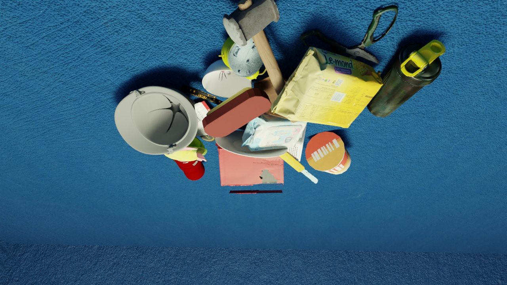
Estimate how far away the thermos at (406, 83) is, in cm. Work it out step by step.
Opposite edges: (367, 106), (444, 46)
Actual size across the view ~ 22.1 cm
Size in pixels = sqrt((444 - 367)**2 + (106 - 46)**2) = 98 px
Focal length ~ 360 px
Distance = focal length * actual size / size in pixels = 360 * 22.1 / 98 = 81.2 cm
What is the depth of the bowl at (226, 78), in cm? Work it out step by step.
Opposite edges: (214, 62), (250, 87)
Actual size across the view ~ 10.3 cm
Size in pixels = sqrt((250 - 214)**2 + (87 - 62)**2) = 44 px
Distance = focal length * actual size / size in pixels = 360 * 10.3 / 44 = 84.3 cm
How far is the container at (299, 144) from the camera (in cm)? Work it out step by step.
Opposite edges: (305, 123), (299, 161)
Actual size across the view ~ 11.8 cm
Size in pixels = sqrt((305 - 299)**2 + (161 - 123)**2) = 38 px
Distance = focal length * actual size / size in pixels = 360 * 11.8 / 38 = 111.8 cm
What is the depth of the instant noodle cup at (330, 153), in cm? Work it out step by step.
Opposite edges: (305, 156), (350, 156)
Actual size across the view ~ 14.3 cm
Size in pixels = 350 - 305 = 45 px
Distance = focal length * actual size / size in pixels = 360 * 14.3 / 45 = 114.4 cm
